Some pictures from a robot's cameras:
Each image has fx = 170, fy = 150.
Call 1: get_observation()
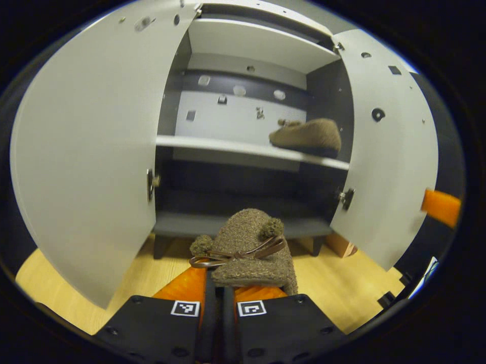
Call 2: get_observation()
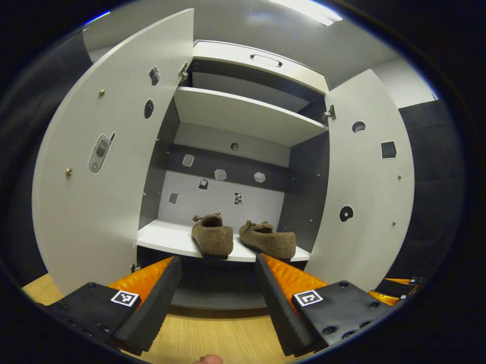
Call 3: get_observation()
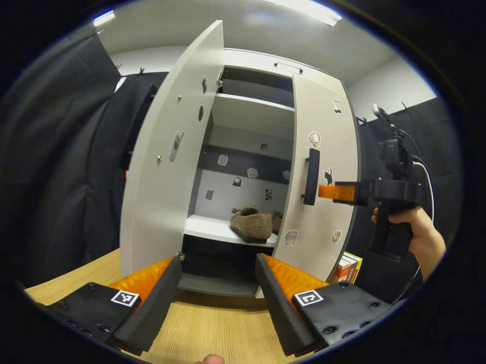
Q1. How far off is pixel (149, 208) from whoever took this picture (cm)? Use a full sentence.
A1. Measured from the camera, pixel (149, 208) is 17.3 cm away.

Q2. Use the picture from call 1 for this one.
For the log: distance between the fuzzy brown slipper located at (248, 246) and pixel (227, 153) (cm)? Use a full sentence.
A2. Taking depth into account, the fuzzy brown slipper located at (248, 246) and pixel (227, 153) are 46.6 cm apart.

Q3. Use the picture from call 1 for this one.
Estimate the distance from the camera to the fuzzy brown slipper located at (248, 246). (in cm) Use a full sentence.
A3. The fuzzy brown slipper located at (248, 246) is at a depth of 13.2 cm.

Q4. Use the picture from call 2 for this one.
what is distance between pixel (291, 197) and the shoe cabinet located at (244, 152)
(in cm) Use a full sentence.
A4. The distance separating pixel (291, 197) and the shoe cabinet located at (244, 152) is roughly 28.2 cm.

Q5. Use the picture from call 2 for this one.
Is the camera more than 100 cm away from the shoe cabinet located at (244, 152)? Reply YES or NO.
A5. NO.

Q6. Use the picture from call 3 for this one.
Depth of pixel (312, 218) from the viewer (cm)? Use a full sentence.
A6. Measured from the camera, pixel (312, 218) is 40.9 cm away.

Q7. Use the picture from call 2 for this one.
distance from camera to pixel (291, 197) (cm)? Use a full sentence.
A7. The estimated depth of pixel (291, 197) from the camera is 64.7 cm.

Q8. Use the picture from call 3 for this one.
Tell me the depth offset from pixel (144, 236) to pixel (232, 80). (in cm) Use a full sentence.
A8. Taking pixel (144, 236) as the reference, pixel (232, 80) is farther away by 35.7 cm.

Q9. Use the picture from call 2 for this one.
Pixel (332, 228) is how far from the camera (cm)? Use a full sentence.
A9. Pixel (332, 228) is at a depth of 38.5 cm.

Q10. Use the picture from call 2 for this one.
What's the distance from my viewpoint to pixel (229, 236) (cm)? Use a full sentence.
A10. Pixel (229, 236) appears at a camera distance of 31.3 cm.

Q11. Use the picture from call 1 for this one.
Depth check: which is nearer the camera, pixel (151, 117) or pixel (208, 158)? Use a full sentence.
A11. Comparing how far pixel (151, 117) and pixel (208, 158) are from the camera, the nearer is pixel (151, 117).

